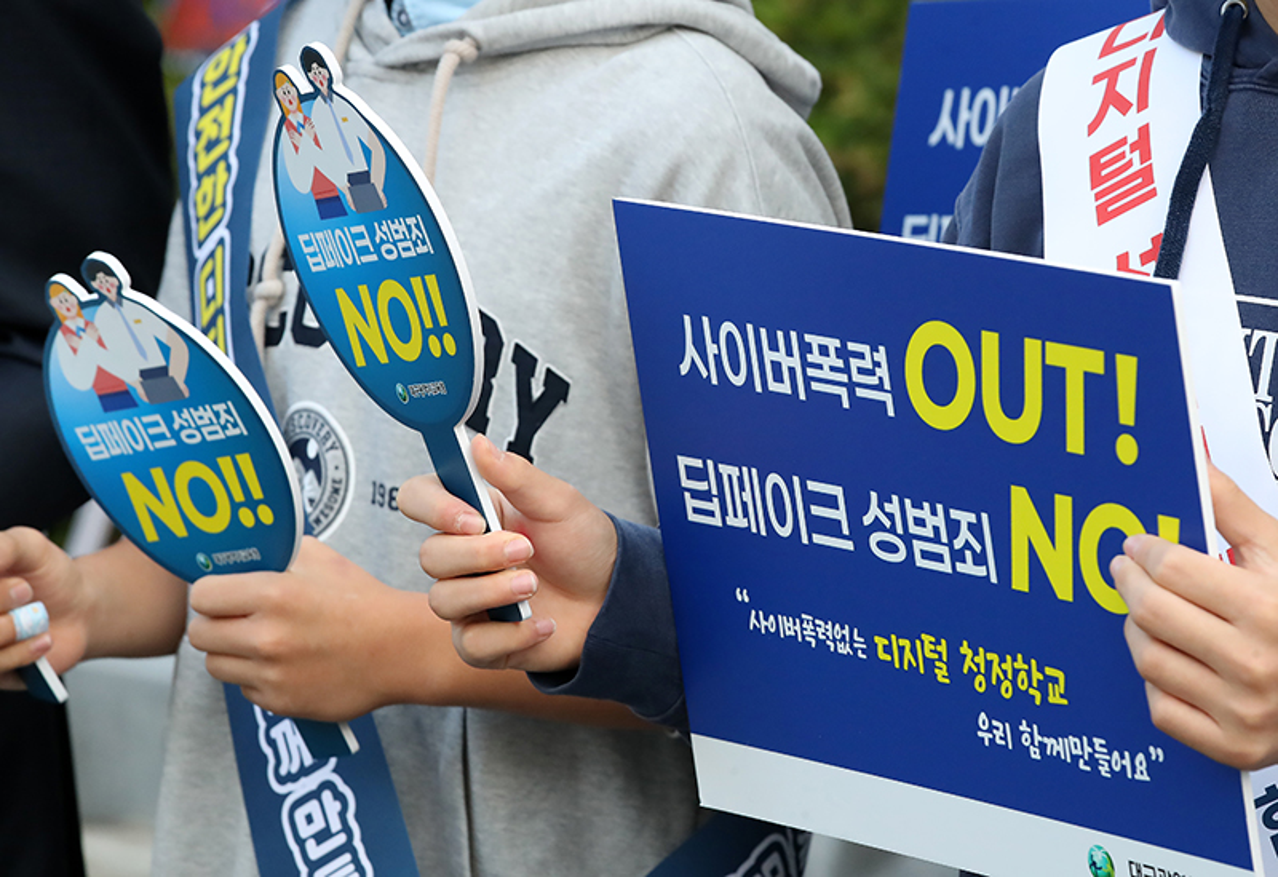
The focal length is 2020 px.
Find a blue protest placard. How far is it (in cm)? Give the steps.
Pixel: (379, 269)
Opposite edges: (302, 53), (518, 619)
Apparent span = √((518 - 302)² + (619 - 53)²) = 606 px
True span ≈ 35.0 cm
Distance from the camera = focal length × true span / apparent span = 2020 × 35.0 / 606 = 116.7 cm
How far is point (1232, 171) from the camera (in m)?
1.170
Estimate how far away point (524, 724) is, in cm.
140.0
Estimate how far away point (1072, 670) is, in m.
1.083
